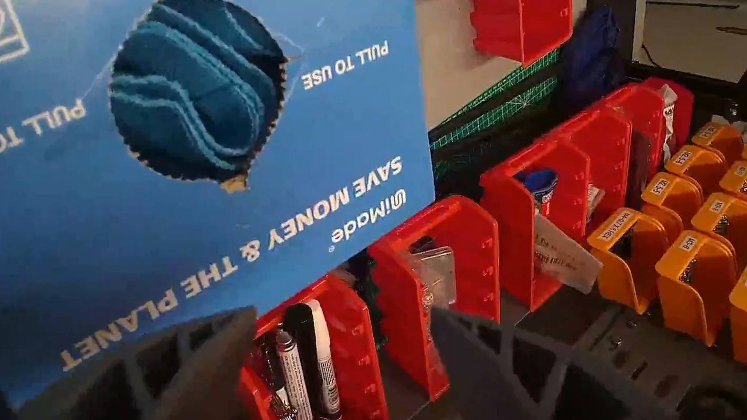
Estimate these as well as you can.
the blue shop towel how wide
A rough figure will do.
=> 53 millimeters
